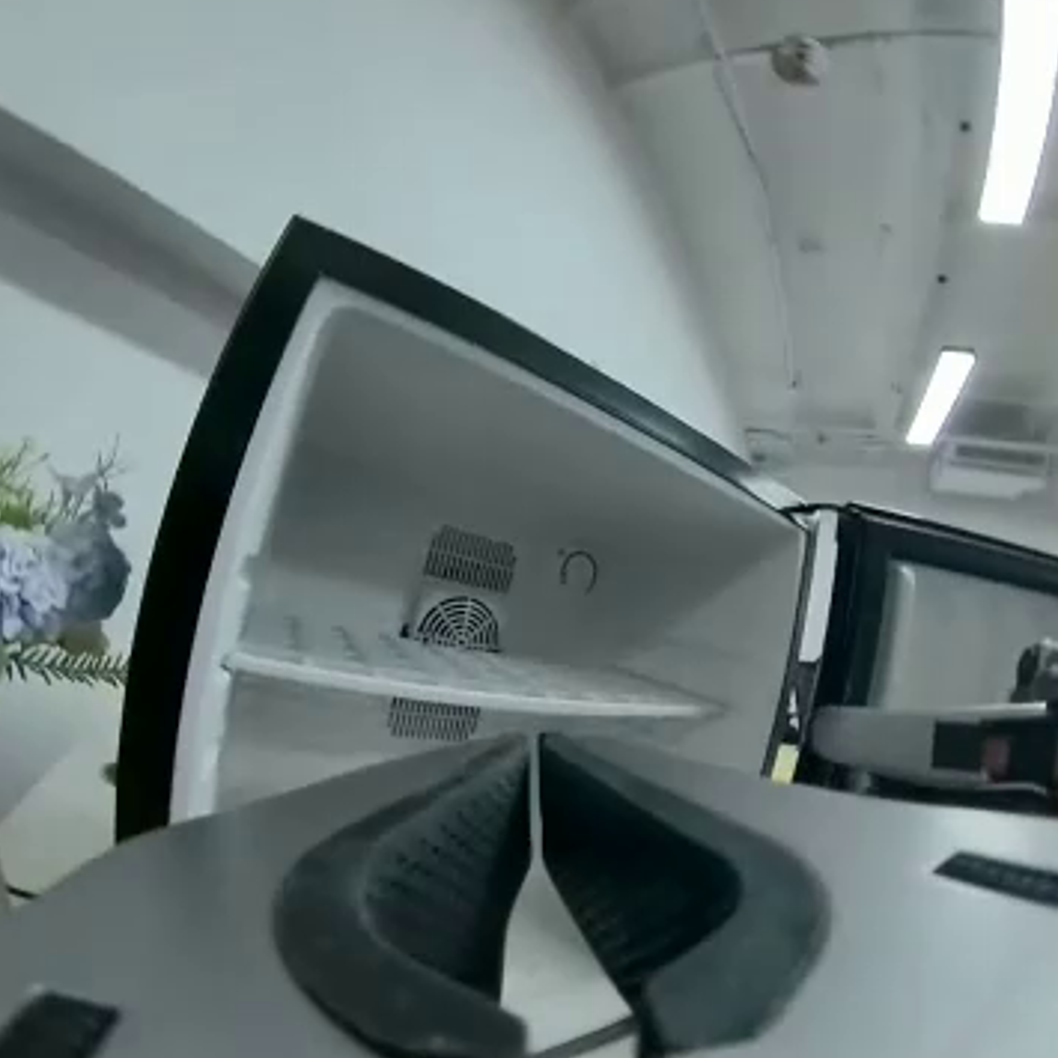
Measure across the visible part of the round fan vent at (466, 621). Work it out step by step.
Physical size: about 7.1 cm
Opposite edges: (423, 616), (500, 626)
Apparent size = sqrt((500 - 423)^2 + (626 - 616)^2) = 78 px
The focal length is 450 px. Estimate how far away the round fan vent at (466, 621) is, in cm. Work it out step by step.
Distance = focal length * physical size / apparent size = 450 * 7.1 / 78 = 41.0 cm
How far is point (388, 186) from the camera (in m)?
0.690
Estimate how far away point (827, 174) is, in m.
1.480
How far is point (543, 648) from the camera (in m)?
0.436
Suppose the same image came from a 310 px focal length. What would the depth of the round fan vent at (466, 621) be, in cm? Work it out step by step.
Distance = focal length * physical size / apparent size = 310 * 7.1 / 78 = 28.2 cm
